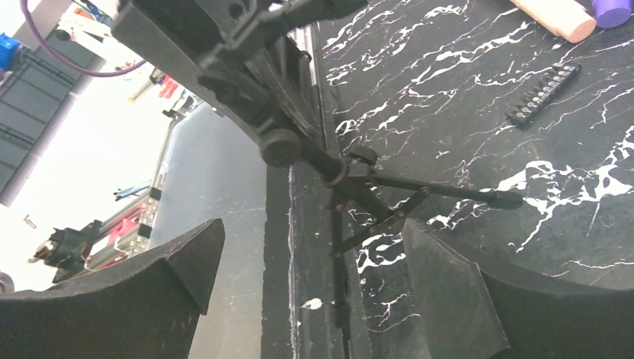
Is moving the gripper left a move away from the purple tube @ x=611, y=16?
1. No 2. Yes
2.
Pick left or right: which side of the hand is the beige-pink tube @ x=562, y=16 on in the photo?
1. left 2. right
2.
